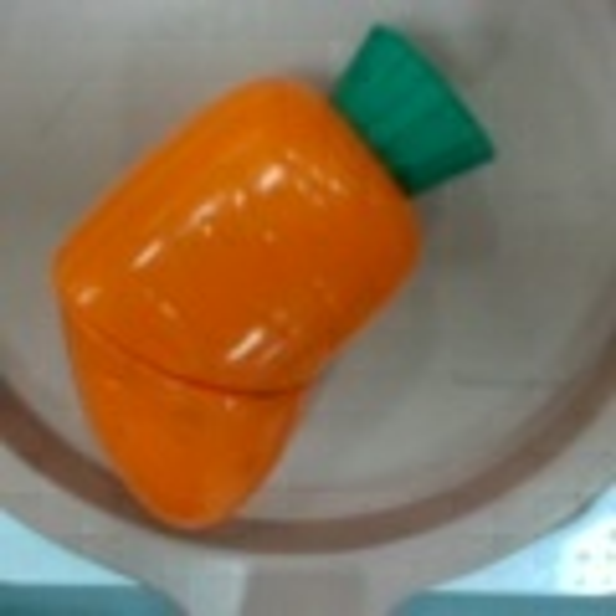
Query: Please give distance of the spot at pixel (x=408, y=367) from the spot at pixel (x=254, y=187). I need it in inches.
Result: around 1.9 inches
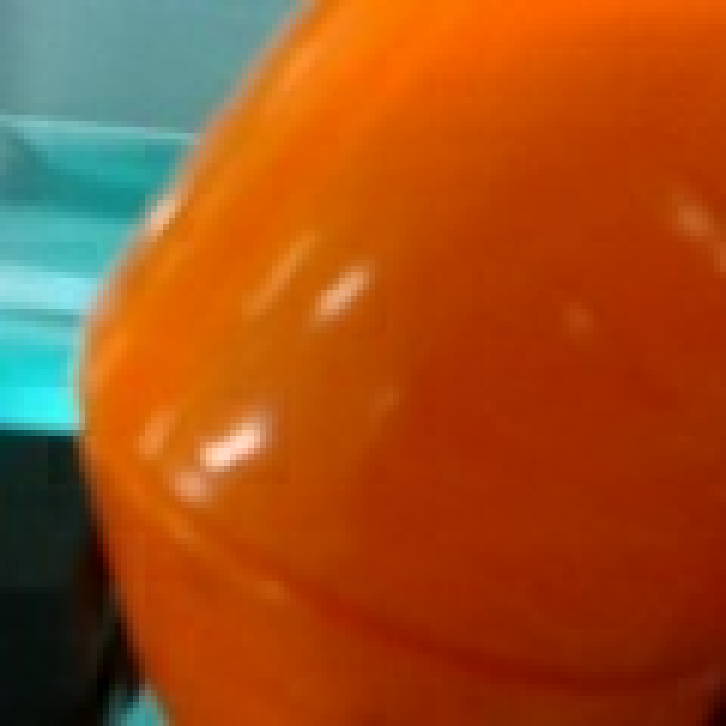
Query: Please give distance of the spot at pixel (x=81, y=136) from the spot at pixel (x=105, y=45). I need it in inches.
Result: around 3.2 inches
